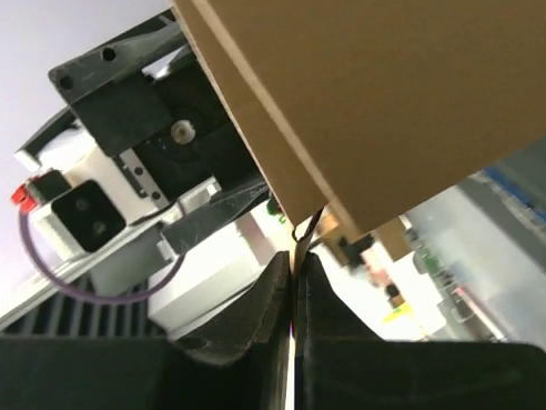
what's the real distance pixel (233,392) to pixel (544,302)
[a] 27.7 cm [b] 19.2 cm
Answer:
[a] 27.7 cm
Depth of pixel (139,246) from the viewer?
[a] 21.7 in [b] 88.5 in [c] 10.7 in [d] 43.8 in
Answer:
[d] 43.8 in
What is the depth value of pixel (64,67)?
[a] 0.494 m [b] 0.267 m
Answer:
[b] 0.267 m
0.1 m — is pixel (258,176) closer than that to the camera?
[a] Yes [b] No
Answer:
[b] No
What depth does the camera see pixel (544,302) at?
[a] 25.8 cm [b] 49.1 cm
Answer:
[a] 25.8 cm
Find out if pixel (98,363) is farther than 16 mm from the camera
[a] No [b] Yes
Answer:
[b] Yes
